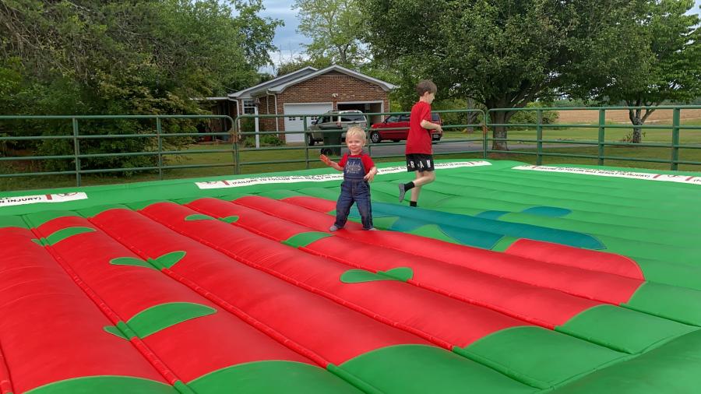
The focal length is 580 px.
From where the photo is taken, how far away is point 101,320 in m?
2.65

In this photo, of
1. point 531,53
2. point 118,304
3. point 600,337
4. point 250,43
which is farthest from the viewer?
point 250,43

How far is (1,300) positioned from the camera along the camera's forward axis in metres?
2.91

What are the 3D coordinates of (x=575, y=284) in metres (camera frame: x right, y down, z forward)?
(1.18, 0.46, 3.04)

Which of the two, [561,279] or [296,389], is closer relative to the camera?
[296,389]

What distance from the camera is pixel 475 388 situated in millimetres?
1922

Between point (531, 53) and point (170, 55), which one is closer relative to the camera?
point (170, 55)

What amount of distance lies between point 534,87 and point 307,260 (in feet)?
60.5

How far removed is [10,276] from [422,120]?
3.80 metres

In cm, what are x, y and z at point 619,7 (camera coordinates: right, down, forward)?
(841, -593, 1814)

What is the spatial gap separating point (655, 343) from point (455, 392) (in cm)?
96

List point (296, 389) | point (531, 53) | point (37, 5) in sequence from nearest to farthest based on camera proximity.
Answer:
point (296, 389), point (37, 5), point (531, 53)

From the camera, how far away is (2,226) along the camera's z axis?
16.3 feet

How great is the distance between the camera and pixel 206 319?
8.51ft

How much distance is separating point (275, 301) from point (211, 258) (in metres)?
0.99

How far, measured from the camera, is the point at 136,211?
19.6 ft

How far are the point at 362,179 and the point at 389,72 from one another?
37512 millimetres

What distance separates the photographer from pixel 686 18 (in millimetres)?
23797

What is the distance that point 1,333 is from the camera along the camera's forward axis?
249 cm

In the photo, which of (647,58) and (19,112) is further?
(647,58)

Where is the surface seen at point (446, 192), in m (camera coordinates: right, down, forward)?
(1.09, -0.05, 6.56)

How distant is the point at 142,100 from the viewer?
13.8 meters

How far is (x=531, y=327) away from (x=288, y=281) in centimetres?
141
